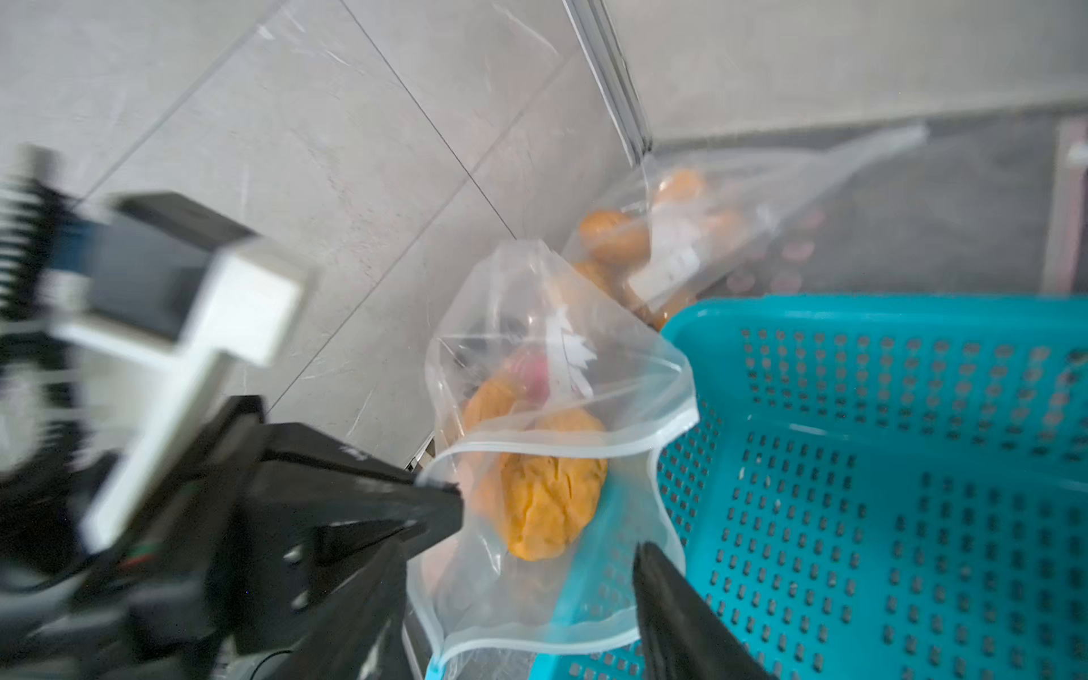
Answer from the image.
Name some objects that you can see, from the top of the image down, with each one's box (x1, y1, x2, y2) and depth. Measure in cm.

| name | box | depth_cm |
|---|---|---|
| orange fruit | [654, 168, 707, 203] | 40.7 |
| orange fruit | [579, 210, 651, 265] | 43.7 |
| orange fruit | [651, 287, 697, 332] | 33.5 |
| teal plastic basket | [658, 296, 1088, 680] | 25.5 |

